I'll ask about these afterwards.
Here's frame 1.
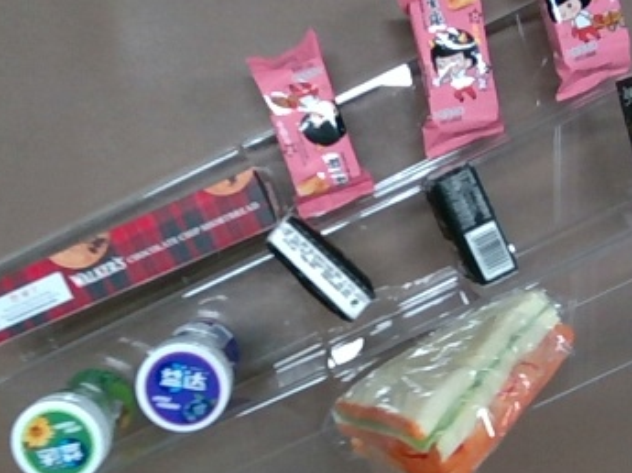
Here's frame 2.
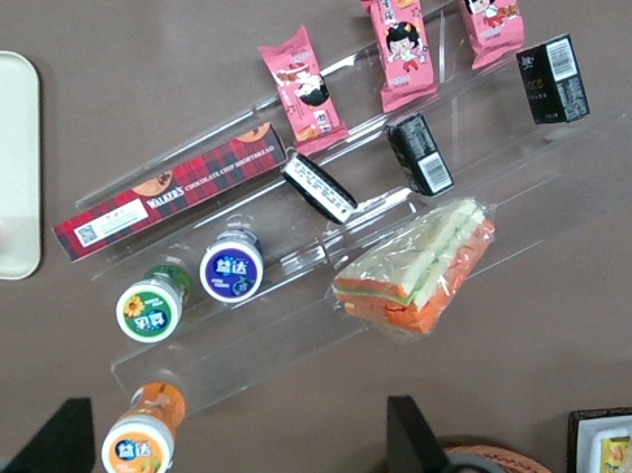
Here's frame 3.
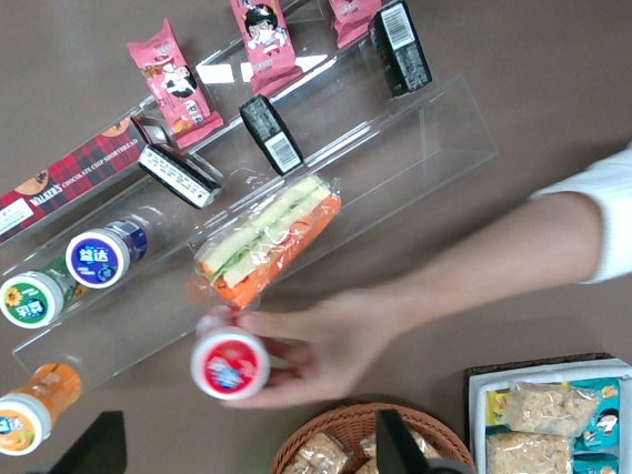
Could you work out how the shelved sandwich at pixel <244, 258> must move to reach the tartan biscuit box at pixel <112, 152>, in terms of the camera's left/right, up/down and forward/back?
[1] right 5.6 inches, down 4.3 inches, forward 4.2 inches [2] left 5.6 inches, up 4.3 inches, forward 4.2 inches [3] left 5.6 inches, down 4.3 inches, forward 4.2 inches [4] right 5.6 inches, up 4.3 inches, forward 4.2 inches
2
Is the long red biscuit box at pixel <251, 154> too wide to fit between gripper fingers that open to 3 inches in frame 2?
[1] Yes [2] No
2
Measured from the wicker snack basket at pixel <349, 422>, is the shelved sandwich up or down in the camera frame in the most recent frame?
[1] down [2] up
2
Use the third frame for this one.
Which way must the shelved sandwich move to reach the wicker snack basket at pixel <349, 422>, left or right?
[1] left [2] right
2
